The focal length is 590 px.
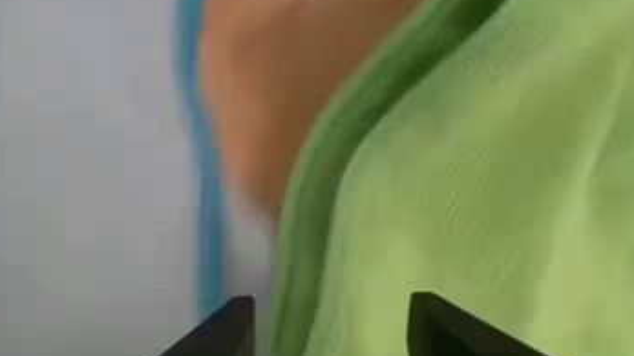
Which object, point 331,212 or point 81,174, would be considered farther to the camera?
point 331,212

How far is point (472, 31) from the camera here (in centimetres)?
15.4

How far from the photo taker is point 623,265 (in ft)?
0.94

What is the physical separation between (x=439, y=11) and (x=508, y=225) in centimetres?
5.9

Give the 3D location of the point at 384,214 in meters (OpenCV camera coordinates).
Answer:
(0.016, 0.009, 0.148)

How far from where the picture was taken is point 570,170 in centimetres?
16.7

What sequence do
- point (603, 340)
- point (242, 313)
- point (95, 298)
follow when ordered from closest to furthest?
1. point (242, 313)
2. point (95, 298)
3. point (603, 340)

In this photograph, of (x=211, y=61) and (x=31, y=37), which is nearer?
(x=31, y=37)

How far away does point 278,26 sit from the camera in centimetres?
16.5

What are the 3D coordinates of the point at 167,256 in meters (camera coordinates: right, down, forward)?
(-0.033, 0.017, 0.127)

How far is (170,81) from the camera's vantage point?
135 mm

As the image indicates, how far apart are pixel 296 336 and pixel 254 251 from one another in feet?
0.08

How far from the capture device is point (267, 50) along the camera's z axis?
0.16 meters

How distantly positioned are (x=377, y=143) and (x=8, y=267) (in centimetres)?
8.6

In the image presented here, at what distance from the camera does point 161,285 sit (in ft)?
0.41

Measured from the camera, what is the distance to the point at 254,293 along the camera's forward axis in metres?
0.14

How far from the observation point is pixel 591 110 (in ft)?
0.55

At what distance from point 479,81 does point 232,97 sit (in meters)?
0.06

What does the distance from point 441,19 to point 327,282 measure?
7.1cm

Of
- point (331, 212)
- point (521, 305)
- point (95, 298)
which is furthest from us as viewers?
point (521, 305)

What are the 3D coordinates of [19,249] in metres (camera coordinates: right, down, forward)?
(-0.055, 0.013, 0.104)

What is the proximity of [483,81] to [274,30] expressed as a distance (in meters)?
0.06

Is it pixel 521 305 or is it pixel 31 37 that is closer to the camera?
pixel 31 37
